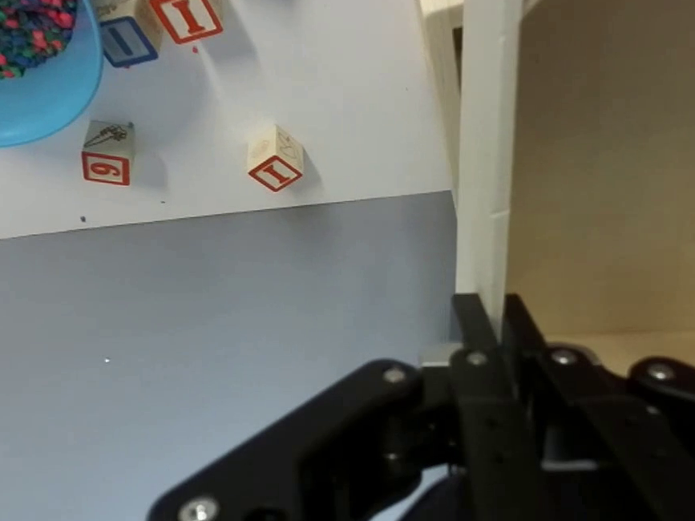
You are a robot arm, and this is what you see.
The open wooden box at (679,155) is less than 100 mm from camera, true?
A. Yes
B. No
B.
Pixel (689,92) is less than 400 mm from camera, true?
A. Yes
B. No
A.
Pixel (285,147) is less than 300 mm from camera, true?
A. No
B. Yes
A.
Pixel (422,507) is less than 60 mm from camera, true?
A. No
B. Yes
A.
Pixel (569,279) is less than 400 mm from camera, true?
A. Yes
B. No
A.
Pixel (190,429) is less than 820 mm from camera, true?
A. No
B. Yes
B.
